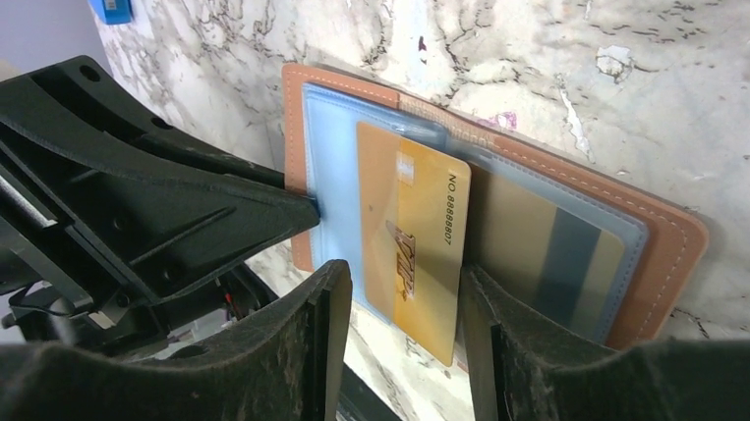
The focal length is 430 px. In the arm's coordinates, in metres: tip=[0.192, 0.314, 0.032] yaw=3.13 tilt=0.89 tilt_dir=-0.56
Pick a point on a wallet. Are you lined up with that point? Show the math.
Wallet: at (592, 248)
Spot straight below the gripper: (421, 261)
Offset right in the image ≈ 0.057 m
Offset up in the image ≈ 0.027 m
Image right, in the arm's axes = (cos(yaw), sin(yaw)) = (cos(3.13), sin(3.13)) = (-1.000, 0.012)
Image up, in the arm's axes = (-sin(yaw), cos(yaw)) = (-0.012, -1.000)
Move = offset right · image right + offset up · image up = 0.057 · (-1.000, 0.012) + 0.027 · (-0.012, -1.000) = (-0.057, -0.026) m
Goal = tip + move = (0.192, 0.314) + (-0.057, -0.026) = (0.135, 0.288) m
Distance to move = √((-0.057)² + (-0.026)²) = 0.063 m
Lined up (within 0.02 m)? 0.063 ≥ 0.02, so no
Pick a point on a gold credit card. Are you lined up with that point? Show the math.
Gold credit card: at (415, 180)
Spot straight below the gripper: (421, 261)
Offset right in the image ≈ -0.001 m
Offset up in the image ≈ 0.032 m
Image right, in the arm's axes = (cos(yaw), sin(yaw)) = (cos(3.13), sin(3.13)) = (-1.000, 0.012)
Image up, in the arm's axes = (-sin(yaw), cos(yaw)) = (-0.012, -1.000)
Move = offset right · image right + offset up · image up = -0.001 · (-1.000, 0.012) + 0.032 · (-0.012, -1.000) = (0.001, -0.032) m
Goal = tip + move = (0.192, 0.314) + (0.001, -0.032) = (0.193, 0.282) m
Distance to move = √(0.001² + (-0.032)²) = 0.032 m
Lined up (within 0.02 m)? 0.032 ≥ 0.02, so no
